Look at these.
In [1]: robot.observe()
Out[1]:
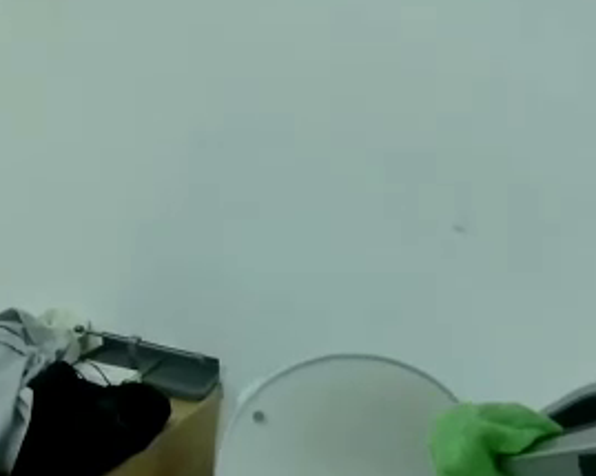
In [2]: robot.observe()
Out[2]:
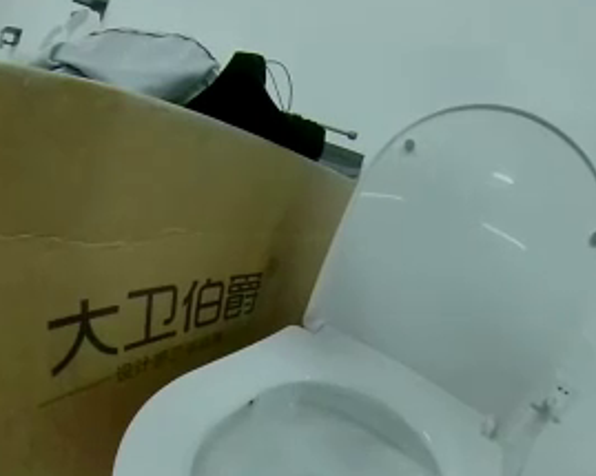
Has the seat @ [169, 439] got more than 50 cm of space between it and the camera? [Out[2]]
No
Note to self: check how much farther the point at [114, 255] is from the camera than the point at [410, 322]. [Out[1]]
13.9 cm
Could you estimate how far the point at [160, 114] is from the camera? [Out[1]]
73.4 cm
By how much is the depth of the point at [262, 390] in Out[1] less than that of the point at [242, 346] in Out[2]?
20.3 cm
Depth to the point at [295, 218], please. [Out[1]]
63.5 cm
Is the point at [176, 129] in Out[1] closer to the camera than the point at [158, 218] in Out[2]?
No
